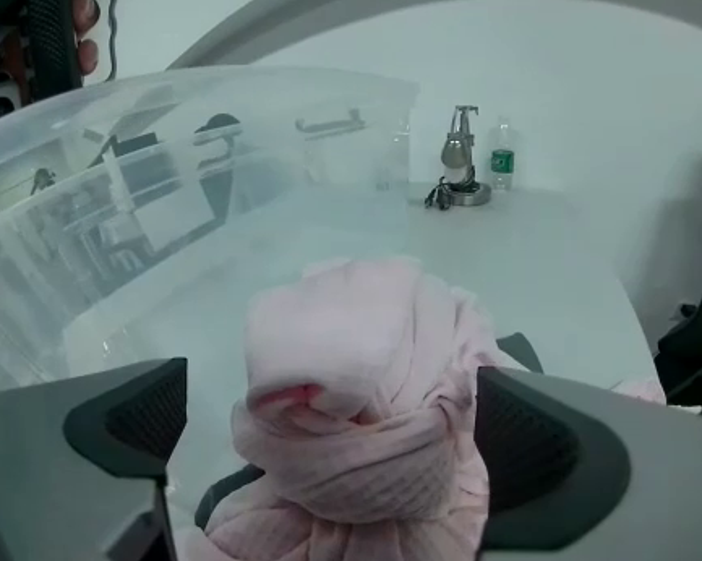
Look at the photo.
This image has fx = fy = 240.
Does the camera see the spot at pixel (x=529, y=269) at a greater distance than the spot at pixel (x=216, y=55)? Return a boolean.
False

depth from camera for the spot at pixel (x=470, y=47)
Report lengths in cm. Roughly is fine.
About 47cm.

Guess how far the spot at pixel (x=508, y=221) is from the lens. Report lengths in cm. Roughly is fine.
About 51cm.

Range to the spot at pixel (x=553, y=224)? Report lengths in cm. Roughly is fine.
About 47cm.

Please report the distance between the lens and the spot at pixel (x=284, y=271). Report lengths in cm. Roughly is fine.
About 47cm.

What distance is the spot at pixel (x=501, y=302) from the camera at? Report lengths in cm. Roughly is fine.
About 34cm.

